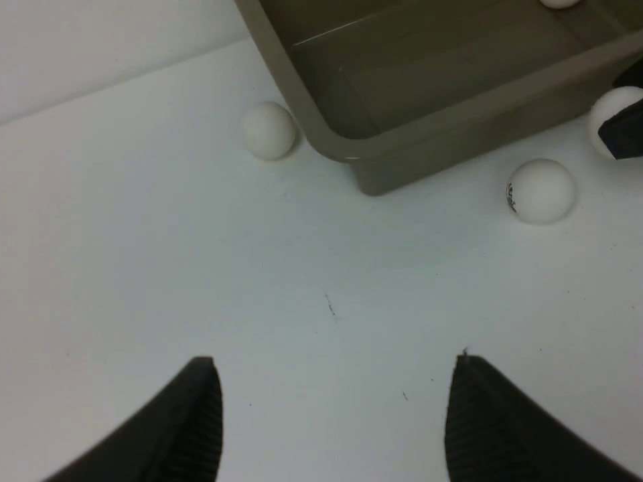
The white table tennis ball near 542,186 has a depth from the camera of 0.372 m.
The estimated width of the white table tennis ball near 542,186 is 0.042 m.
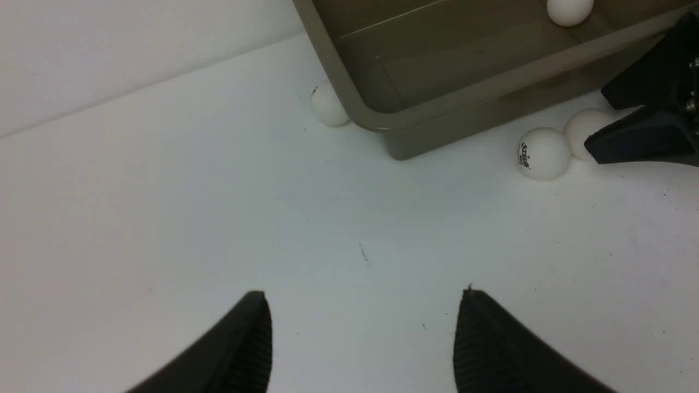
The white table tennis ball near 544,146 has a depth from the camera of 0.372 m.
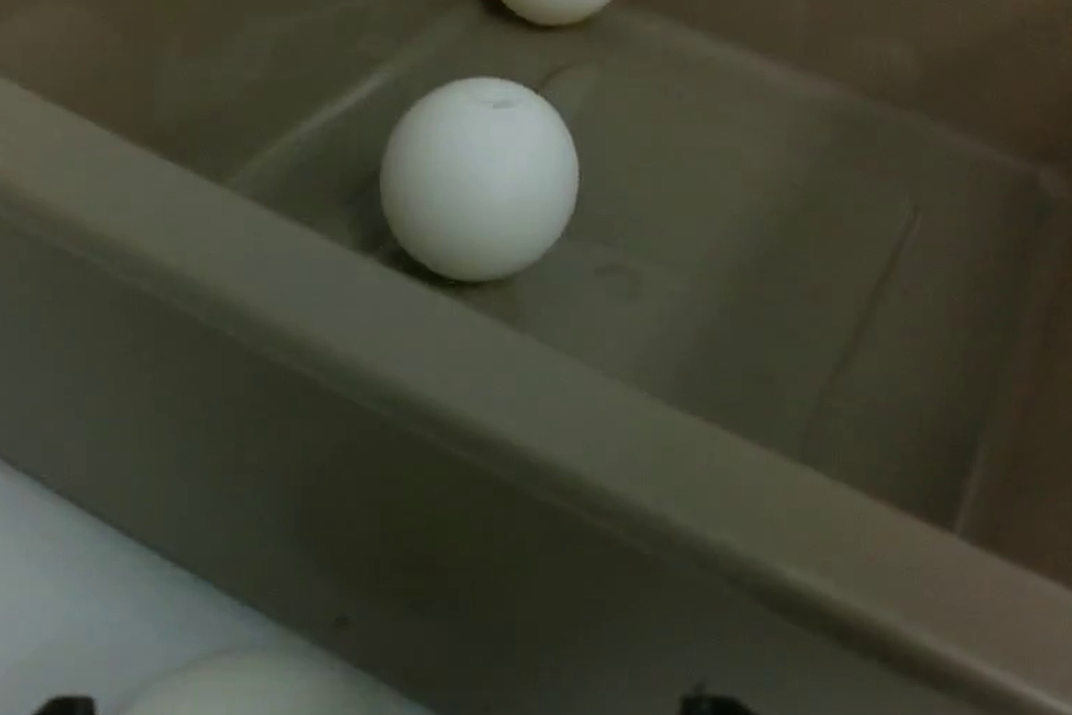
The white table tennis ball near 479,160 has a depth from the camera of 0.256 m.
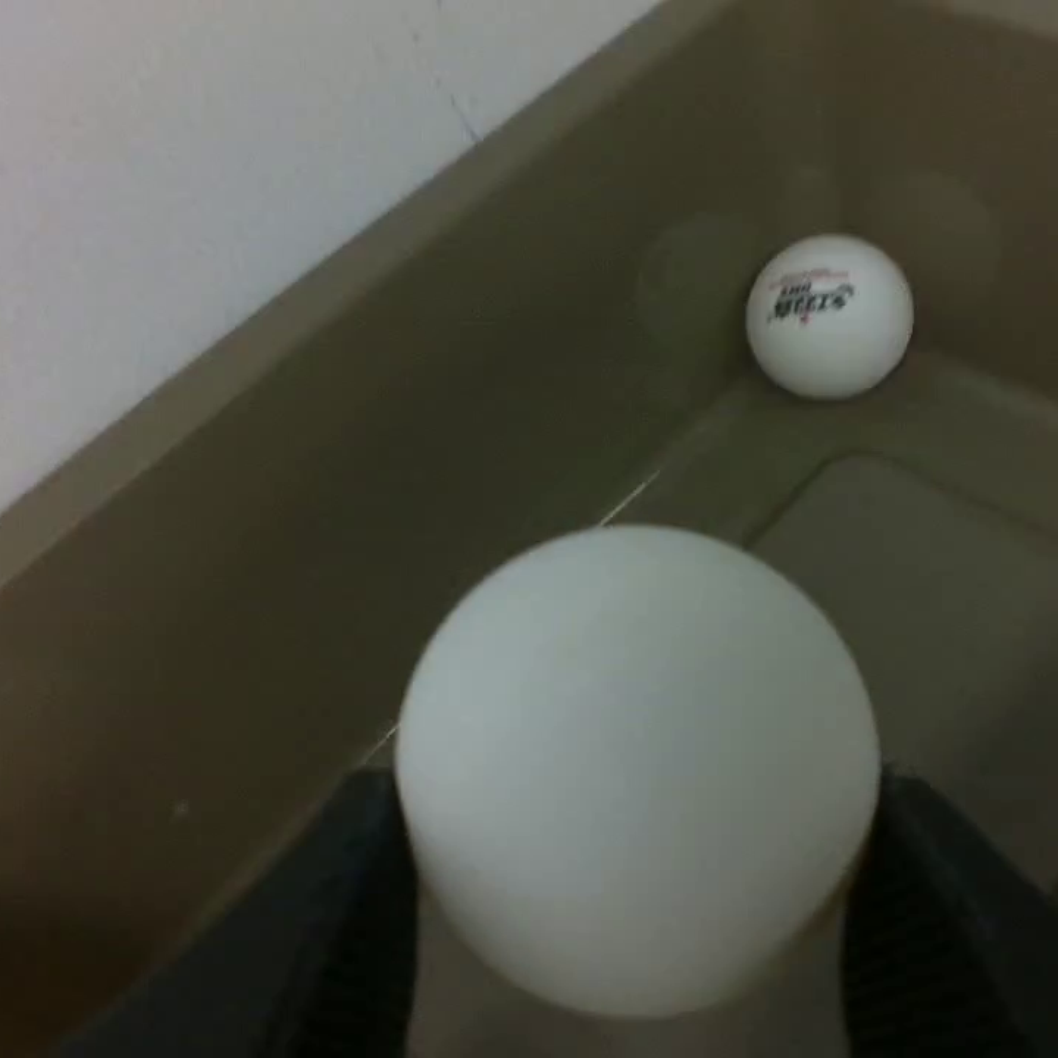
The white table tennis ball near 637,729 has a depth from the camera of 0.102 m.
